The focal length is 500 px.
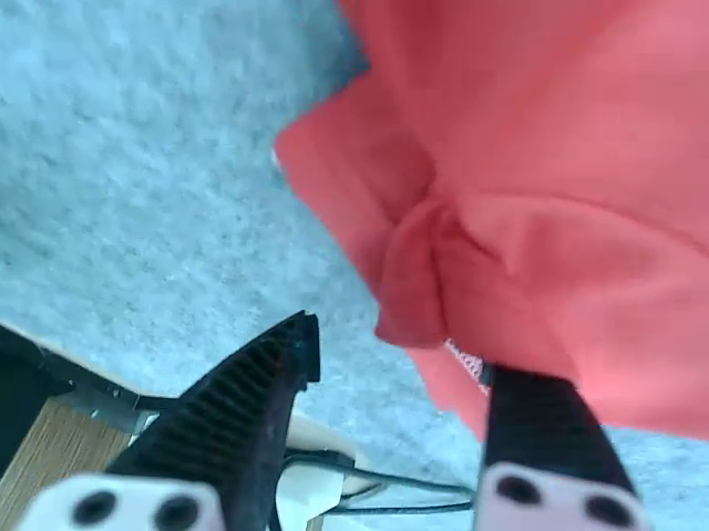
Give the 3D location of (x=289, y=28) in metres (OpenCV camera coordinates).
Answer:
(-0.009, -0.037, 0.081)

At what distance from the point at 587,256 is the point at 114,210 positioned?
108 mm

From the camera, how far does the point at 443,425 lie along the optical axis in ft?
0.64

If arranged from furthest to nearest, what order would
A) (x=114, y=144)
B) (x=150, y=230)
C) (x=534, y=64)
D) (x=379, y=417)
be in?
(x=379, y=417), (x=150, y=230), (x=114, y=144), (x=534, y=64)

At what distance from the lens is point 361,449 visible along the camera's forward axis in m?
0.23

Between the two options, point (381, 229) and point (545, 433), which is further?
point (381, 229)

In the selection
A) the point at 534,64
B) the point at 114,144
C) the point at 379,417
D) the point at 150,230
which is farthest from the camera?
the point at 379,417

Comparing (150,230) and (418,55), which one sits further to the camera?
(150,230)

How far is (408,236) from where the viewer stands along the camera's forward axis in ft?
0.36

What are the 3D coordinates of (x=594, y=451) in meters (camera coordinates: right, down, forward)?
(0.040, 0.031, 0.082)

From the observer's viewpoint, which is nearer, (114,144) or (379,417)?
(114,144)

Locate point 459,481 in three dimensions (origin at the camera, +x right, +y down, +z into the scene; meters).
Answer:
(0.054, 0.108, 0.244)

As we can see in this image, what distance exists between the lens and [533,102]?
0.277ft

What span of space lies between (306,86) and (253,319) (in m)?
0.08

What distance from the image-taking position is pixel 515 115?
8.6cm

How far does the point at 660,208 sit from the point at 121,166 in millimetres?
110

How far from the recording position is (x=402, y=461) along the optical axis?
0.762 ft

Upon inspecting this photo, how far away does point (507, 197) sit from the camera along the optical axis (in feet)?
0.32

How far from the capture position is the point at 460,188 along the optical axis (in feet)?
0.32

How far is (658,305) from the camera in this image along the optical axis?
0.11 meters

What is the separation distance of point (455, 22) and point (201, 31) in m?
0.04

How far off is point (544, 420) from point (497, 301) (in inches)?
1.17

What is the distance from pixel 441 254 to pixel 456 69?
1.71 inches
